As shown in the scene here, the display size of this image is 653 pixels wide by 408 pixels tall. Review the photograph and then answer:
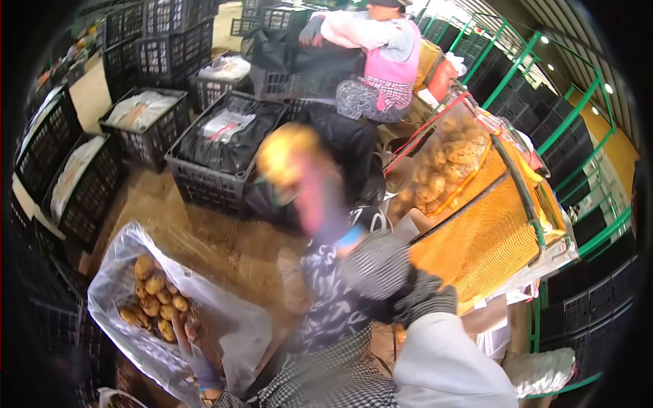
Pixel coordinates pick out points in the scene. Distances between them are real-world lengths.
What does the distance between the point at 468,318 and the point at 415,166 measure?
2.540 ft

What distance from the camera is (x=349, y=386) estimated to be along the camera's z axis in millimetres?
308

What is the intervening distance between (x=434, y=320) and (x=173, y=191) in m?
1.080

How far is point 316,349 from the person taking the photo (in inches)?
14.40

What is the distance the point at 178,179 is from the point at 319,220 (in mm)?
727

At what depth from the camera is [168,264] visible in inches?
16.51

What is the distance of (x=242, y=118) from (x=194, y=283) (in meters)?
0.672

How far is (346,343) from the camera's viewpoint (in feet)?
1.243

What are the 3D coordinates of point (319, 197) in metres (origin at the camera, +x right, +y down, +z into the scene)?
(-0.014, -0.015, 0.284)

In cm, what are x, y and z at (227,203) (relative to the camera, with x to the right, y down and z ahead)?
(-40.7, -2.0, 75.6)

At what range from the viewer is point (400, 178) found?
0.759 meters

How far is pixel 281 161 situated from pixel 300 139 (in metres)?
0.038

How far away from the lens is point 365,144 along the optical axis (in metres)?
0.910

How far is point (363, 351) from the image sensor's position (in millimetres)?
389

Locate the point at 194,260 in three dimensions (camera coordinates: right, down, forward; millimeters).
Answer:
(-548, 210, 696)

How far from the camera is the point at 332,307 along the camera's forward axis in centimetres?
37.9

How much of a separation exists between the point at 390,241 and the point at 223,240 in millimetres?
698

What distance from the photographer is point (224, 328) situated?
60.1cm
